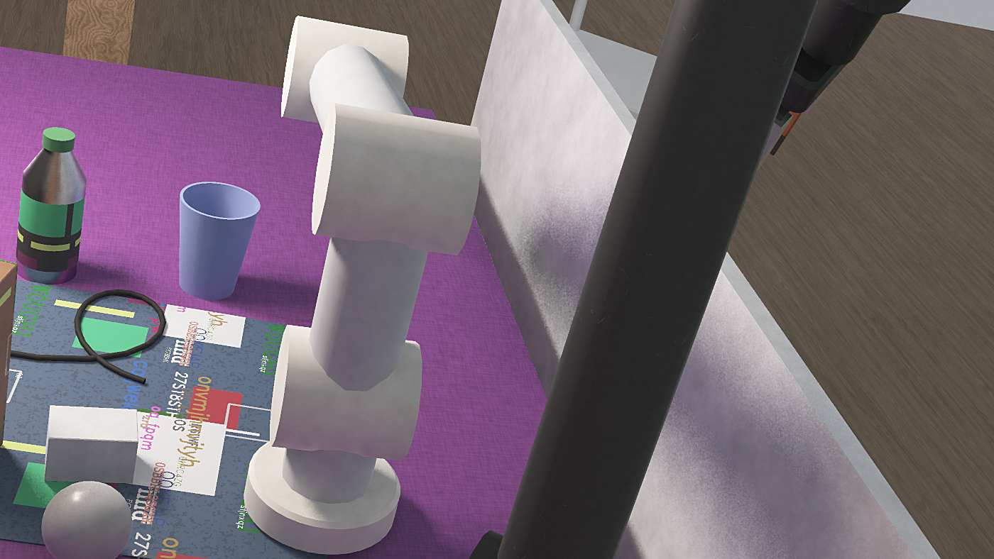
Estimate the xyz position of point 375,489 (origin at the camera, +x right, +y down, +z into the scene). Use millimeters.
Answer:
(-104, 179, 1165)

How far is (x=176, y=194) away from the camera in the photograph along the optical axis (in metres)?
1.624

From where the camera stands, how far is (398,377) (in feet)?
3.584

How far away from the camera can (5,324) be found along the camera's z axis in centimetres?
108.1

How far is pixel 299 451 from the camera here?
112.0 centimetres

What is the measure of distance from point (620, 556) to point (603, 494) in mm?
601

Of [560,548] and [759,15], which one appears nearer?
[759,15]

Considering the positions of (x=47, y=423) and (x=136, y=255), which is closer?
(x=47, y=423)

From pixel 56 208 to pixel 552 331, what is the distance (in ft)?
1.941

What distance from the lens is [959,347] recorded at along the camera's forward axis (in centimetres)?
335.6

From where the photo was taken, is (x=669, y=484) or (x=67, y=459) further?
(x=669, y=484)

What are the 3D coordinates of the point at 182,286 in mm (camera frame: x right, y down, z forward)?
(-331, 7, 1439)

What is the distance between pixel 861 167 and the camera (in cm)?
434.5

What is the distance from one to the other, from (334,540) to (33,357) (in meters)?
0.359

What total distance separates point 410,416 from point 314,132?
867 millimetres

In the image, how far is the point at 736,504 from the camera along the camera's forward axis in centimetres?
114.5

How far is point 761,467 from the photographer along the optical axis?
3.646ft
